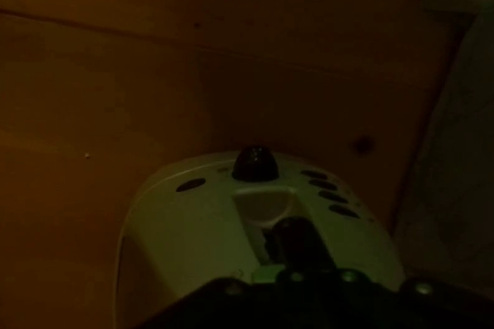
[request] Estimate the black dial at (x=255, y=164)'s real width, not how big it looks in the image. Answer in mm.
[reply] About 24 mm.
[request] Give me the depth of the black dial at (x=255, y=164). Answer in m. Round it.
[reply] 0.25 m, roughly.
